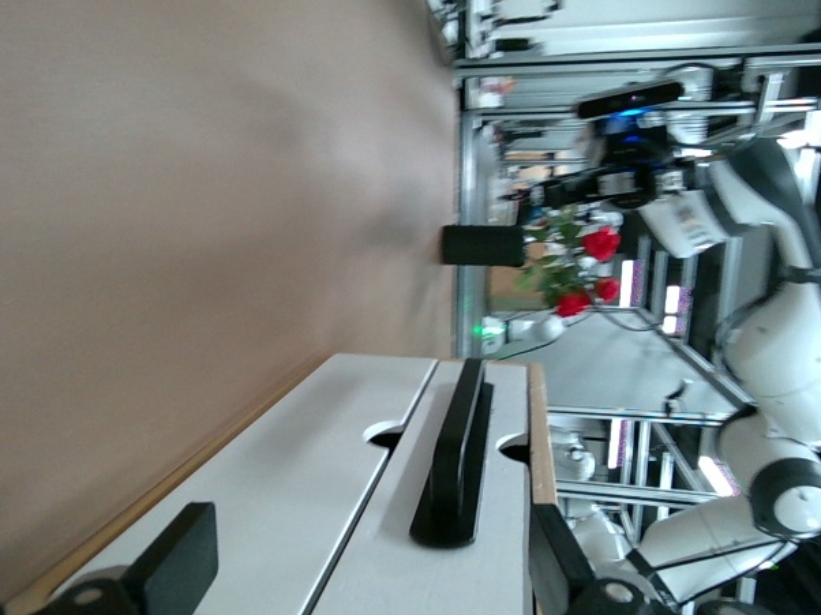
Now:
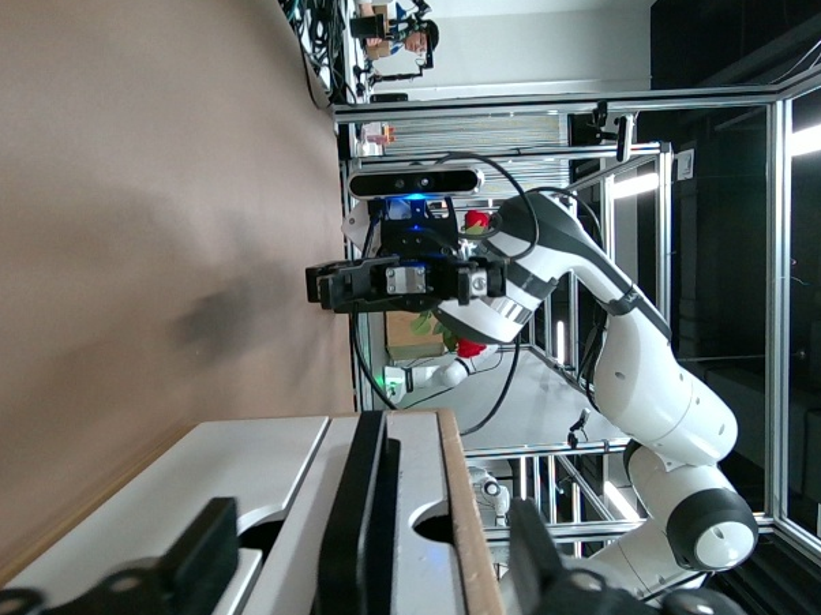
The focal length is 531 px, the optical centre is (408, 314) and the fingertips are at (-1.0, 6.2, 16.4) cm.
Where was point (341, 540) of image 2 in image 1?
[450, 443]
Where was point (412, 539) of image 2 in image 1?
[497, 456]
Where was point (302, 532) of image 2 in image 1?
[416, 442]
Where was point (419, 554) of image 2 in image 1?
[502, 466]
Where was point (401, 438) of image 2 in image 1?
[495, 383]
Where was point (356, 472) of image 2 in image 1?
[461, 402]
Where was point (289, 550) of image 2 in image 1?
[407, 452]
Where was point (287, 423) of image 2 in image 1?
[403, 361]
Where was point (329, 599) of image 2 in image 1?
[438, 481]
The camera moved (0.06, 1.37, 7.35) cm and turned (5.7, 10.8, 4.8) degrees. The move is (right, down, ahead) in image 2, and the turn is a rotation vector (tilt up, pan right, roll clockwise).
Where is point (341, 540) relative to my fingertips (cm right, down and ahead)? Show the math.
In image 1: (450, 443)
Lens distortion: small
Corrected for the turn = (450, 443) rotated by (-5.7, -10.8, -4.8) degrees = (363, 501)
Shift in y = 501 − 540 = -39 px
Pixels from centre = 501 − 314 = 187 px
Depth = (focal length × move down − pixels from centre × move ahead) / shift = (531 × 1.37 − 187 × 7.35) / (-39) = (727.47 − 1374.45) / (-39) = -646.98 / (-39) = 16.6 cm
Right of the camera = (x − centre x) × depth / focal length = (341 − 408) × 16.6 / 531 = -2.1 cm
Down from the camera = (y − centre y) × depth / focal length = (540 − 314) × 16.6 / 531 = 7.1 cm
From the fingertips = (right, down, depth) − fingertips = (-2.1, 7.1, 16.6) − (-1.0, 6.2, 16.4) = (-1.1, 0.9, 0.2) cm
Is that point where the fingertips would close? yes
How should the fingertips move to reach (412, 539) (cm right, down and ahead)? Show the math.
In image 1: (497, 456)
Lens distortion: small
Corrected for the turn = (497, 456) rotated by (-5.7, -10.8, -4.8) degrees = (411, 508)
Shift in y = 508 − 539 = -31 px
Pixels from centre = 508 − 314 = 194 px
Depth = (focal length × move down − pixels from centre × move ahead) / shift = (531 × 1.37 − 194 × 7.35) / (-31) = (727.47 − 1425.9) / (-31) = -698.43 / (-31) = 22.5 cm
Right of the camera = (x − centre x) × depth / focal length = (412 − 408) × 22.5 / 531 = 0.2 cm
Down from the camera = (y − centre y) × depth / focal length = (539 − 314) × 22.5 / 531 = 9.5 cm
From the fingertips = (right, down, depth) − fingertips = (0.2, 9.5, 22.5) − (-1.0, 6.2, 16.4) = (1.2, 3.3, 6.1) cm
Is that point where the fingertips would close? no
